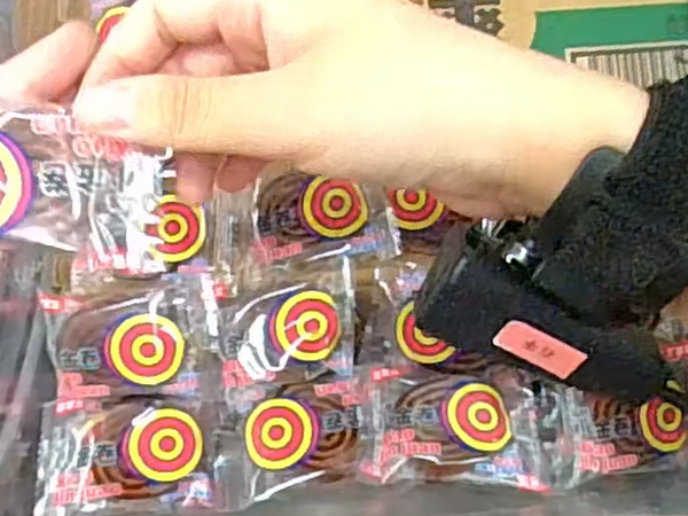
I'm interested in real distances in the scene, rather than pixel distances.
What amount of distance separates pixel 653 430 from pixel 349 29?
196 millimetres

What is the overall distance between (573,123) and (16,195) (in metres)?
0.132

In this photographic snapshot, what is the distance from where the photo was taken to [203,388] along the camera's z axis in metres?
0.310

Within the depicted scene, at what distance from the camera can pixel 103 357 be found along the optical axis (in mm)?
298

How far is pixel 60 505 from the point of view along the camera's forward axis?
0.931 feet

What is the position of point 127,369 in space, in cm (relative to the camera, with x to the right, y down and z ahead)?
(-7.9, 4.1, 29.9)

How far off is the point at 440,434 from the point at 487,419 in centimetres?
1.9

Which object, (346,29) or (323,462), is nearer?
(346,29)

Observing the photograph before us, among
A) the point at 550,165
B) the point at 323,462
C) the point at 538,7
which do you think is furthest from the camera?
the point at 538,7

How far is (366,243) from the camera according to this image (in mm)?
306

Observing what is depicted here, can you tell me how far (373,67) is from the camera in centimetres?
18.3

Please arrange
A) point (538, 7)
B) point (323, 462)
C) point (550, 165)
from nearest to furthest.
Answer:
point (550, 165), point (323, 462), point (538, 7)

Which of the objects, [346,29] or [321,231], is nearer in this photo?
[346,29]

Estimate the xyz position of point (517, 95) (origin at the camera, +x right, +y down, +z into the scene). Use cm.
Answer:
(3.9, -3.7, 18.2)

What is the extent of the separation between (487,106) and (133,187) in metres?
0.091

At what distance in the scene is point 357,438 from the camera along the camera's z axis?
0.297 m

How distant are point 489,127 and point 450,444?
0.141 meters

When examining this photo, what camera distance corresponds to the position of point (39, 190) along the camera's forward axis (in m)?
0.198

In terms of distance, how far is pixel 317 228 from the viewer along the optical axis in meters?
0.309

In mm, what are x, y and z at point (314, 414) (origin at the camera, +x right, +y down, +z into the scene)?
(-11, 58, 302)

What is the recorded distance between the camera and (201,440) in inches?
11.82

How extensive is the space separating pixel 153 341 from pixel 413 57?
6.36 inches
